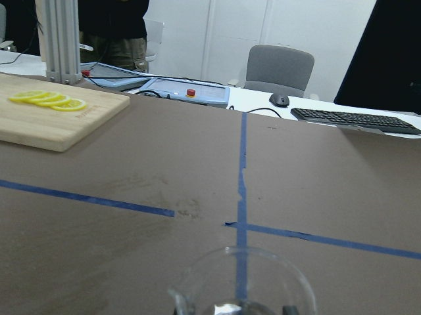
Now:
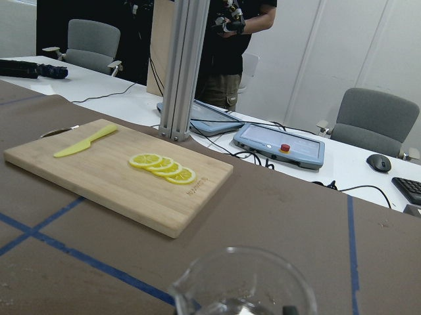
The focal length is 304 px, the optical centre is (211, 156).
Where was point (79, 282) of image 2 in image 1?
out of view
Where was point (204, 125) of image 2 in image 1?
[107, 81]
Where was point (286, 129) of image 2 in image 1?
[193, 81]
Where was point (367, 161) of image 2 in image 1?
[269, 100]
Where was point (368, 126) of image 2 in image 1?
[274, 80]
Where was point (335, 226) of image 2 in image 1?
[229, 132]
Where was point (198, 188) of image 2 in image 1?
[89, 113]
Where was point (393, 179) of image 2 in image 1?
[291, 110]
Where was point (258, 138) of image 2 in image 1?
[165, 89]
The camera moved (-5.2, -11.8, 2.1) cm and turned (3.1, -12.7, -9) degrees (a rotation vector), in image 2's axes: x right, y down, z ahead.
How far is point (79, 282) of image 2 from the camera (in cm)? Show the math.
Match in image 1: out of view, so can't triangulate
Estimated depth ≈ 32.5 cm
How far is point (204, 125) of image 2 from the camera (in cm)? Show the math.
Match in image 1: (107, 81)
Lens distortion: small
With the camera's turn undone = (107, 81) rotated by (-3.1, 12.7, 9) degrees = (189, 92)
Parallax in y = 92 - 125 = -33 px
Pixels from centre = 92 - 156 = -64 px
Depth = (focal length · move down - pixels from centre · move ahead) / parallax = (304 · (-11.8) - (-64) · 2.1) / (-33) = (-3587.2 - (-134.4)) / (-33) = -3452.8 / (-33) = 104.6 cm
